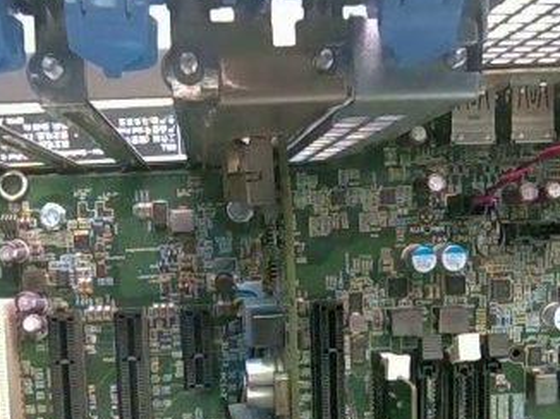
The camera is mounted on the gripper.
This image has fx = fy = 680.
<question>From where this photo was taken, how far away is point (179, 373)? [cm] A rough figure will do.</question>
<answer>It's roughly 21 cm from the lens.</answer>
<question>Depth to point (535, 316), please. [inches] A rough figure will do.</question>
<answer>9 in from the camera.</answer>
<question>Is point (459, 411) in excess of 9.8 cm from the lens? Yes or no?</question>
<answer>Yes</answer>
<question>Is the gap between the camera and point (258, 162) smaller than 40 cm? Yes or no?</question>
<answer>Yes</answer>
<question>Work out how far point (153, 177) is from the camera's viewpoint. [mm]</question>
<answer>That's 212 mm.</answer>
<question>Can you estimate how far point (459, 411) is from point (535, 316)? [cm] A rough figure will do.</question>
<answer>About 4 cm, straight-line.</answer>
